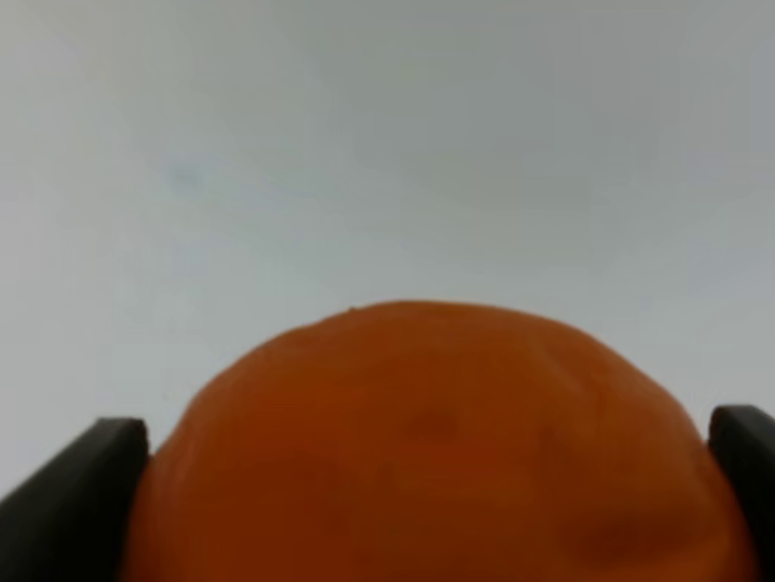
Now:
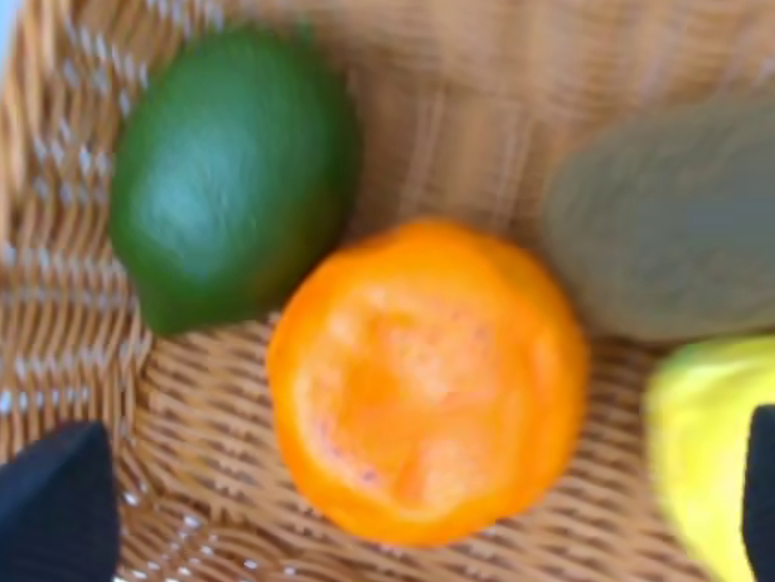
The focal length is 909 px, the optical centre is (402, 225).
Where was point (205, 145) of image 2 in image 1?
out of view
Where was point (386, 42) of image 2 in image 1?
out of view
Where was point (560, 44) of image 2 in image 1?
out of view
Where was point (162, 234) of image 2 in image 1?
out of view
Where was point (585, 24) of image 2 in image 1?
out of view
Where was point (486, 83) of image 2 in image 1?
out of view
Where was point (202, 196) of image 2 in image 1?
out of view
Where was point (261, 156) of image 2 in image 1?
out of view
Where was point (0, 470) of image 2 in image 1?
on the gripper
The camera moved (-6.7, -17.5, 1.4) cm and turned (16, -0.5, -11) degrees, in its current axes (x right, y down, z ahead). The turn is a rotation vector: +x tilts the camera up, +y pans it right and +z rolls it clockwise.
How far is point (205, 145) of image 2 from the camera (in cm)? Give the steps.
In image 1: out of view, so can't triangulate
Estimated depth ≈ 22.4 cm
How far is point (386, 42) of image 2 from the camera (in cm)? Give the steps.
In image 1: out of view, so can't triangulate
Estimated depth ≈ 25.9 cm
